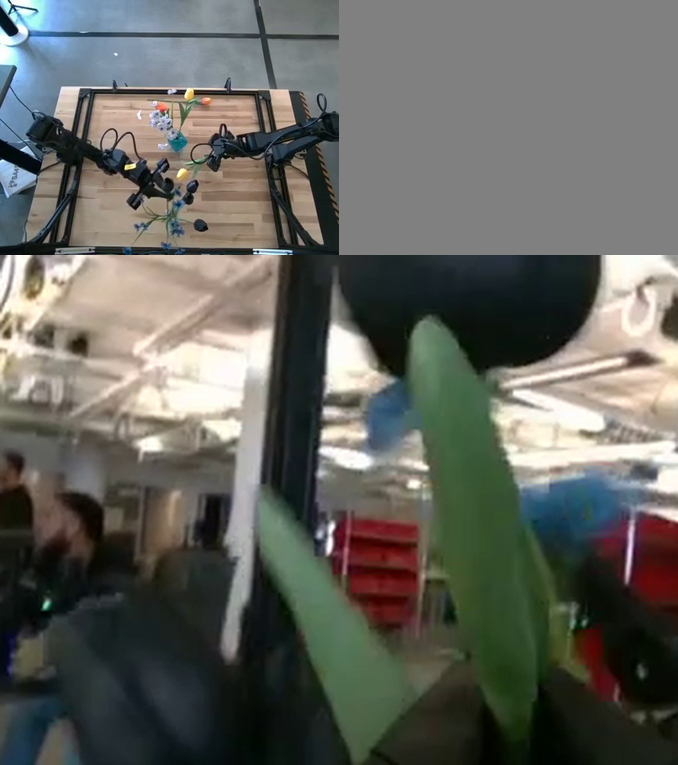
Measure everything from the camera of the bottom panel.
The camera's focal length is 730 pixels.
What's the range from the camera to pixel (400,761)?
Roughly 0.07 metres
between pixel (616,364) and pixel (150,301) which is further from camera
Pixel (150,301)
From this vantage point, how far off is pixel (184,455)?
Roughly 4.82 metres
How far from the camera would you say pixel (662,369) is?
Roughly 3.88 metres
